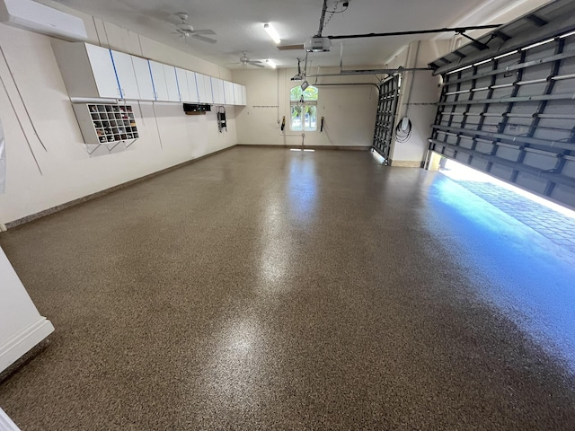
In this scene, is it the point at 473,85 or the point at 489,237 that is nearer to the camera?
the point at 489,237

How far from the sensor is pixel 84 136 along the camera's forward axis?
12.5ft

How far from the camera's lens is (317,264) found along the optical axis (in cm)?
236

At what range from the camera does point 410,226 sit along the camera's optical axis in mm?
3125

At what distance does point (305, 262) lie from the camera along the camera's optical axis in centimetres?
238

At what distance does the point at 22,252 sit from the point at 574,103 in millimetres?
6058

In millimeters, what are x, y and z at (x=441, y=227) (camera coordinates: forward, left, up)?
(3104, -2045, -161)

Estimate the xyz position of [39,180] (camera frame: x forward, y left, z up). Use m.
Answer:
(3.35, 3.54, 0.49)

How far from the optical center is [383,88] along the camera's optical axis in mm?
7672

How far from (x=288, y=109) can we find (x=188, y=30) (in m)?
5.53

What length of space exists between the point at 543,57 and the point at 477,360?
11.5ft

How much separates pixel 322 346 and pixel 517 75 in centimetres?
427

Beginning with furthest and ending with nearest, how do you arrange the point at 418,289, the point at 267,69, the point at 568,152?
the point at 267,69 > the point at 568,152 > the point at 418,289

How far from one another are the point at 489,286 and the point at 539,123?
7.43 ft

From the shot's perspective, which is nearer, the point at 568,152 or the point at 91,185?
the point at 568,152

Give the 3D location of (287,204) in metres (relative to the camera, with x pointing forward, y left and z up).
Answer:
(3.87, -0.01, 0.19)

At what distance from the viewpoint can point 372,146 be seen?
8.95m

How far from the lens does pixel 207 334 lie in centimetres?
161

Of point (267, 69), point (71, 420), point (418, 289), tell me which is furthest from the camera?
point (267, 69)

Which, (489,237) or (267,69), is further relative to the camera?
(267,69)

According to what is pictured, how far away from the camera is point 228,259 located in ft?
7.98

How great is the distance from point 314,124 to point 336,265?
812cm

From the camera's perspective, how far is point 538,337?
5.22 ft
